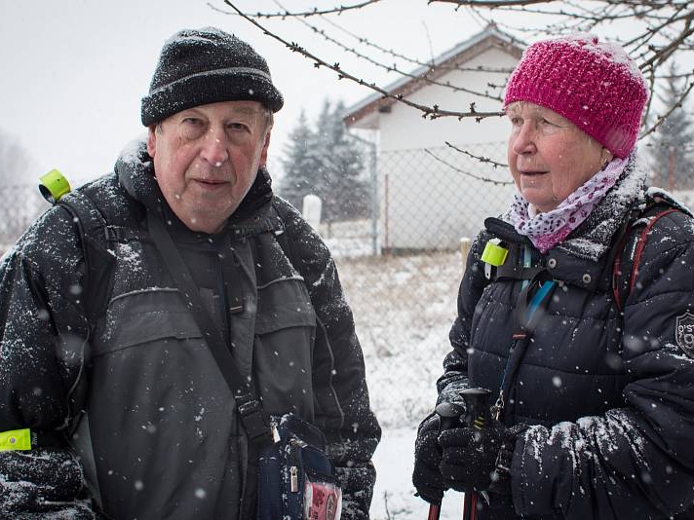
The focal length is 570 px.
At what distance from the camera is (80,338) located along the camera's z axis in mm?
1594

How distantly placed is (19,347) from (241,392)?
1.98 ft

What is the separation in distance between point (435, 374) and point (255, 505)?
4047mm

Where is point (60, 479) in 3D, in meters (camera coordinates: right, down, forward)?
(-0.75, 0.57, 1.52)

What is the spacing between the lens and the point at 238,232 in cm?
195

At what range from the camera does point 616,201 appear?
156 centimetres

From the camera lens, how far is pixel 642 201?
61.5 inches

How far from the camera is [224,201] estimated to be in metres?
1.84

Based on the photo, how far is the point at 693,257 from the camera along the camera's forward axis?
1368mm

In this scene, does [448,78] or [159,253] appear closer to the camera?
[159,253]

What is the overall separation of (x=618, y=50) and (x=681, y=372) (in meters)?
0.96

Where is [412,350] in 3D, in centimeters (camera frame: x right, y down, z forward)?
(74, 101, 641)

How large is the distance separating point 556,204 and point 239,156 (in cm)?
99

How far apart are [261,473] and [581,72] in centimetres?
150

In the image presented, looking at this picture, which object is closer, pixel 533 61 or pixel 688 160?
pixel 533 61

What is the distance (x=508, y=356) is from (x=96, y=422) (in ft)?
3.93

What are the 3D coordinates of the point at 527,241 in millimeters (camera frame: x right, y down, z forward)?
(555, -55, 1741)

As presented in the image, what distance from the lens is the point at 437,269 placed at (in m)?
11.0

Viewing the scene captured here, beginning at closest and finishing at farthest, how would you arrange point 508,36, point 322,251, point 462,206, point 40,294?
point 40,294 → point 322,251 → point 508,36 → point 462,206

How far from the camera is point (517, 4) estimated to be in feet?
7.03

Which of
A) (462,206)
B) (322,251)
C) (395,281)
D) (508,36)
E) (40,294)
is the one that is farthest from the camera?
(462,206)

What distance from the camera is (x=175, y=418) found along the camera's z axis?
1657 mm

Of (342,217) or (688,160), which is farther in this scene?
(342,217)
